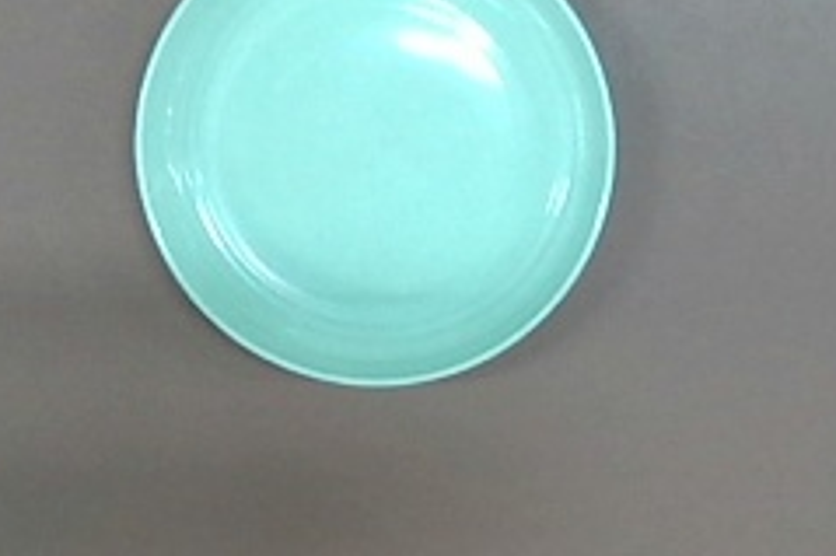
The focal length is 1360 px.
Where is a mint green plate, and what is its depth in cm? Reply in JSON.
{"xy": [379, 145], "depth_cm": 58.0}
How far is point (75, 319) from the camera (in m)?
0.600
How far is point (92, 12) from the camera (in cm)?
57.8
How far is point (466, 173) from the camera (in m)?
0.581
